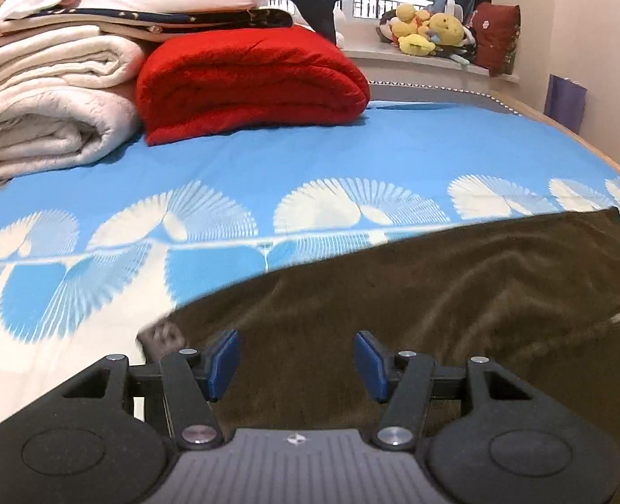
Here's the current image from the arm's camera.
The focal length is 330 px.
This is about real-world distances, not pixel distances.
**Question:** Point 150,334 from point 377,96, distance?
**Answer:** distance from point 150,334 to point 377,96 is roughly 1089 millimeters

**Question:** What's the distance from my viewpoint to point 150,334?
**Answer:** In camera coordinates, point 150,334 has a depth of 291 millimeters.

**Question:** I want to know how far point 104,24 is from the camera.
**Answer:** From where the picture was taken, point 104,24 is about 577 millimeters away.

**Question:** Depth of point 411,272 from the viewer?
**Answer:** The z-distance from the camera to point 411,272 is 400 millimeters.

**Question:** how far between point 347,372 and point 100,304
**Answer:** Measured in 3D, the distance from point 347,372 to point 100,304 is 308 millimeters.

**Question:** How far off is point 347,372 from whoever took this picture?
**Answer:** Point 347,372 is at a depth of 292 millimeters.

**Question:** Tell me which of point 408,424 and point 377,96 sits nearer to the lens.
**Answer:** Weighing point 408,424 against point 377,96 for camera distance, the nearer is point 408,424.

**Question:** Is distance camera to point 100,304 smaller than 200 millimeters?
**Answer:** nope

